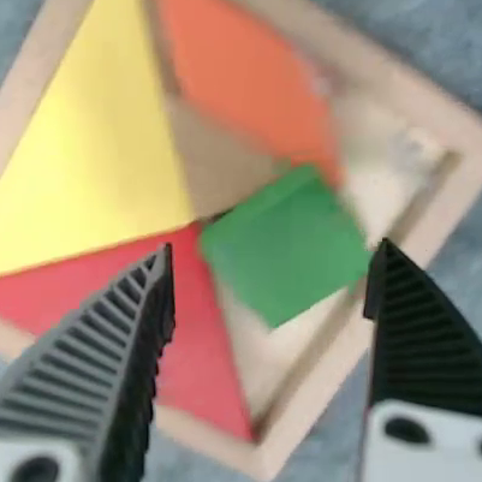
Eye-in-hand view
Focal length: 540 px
A tray lid slides in from the camera's right side. Which is hidden first: the yellow triangle or the green square?
A: the green square B: the yellow triangle
A

A bar sliding in from the right side of the image would reach which one last, the green square or the yellow triangle?
A: the green square B: the yellow triangle
B

Is a leftward sweep from the image centre the one that risks meeting the wooden tray at (15,114)?
A: no B: yes
B

A horizontal line sweeps up the photo from the bottom edge. Which of the green square or the yellow triangle does it touch first?
A: the yellow triangle B: the green square
B

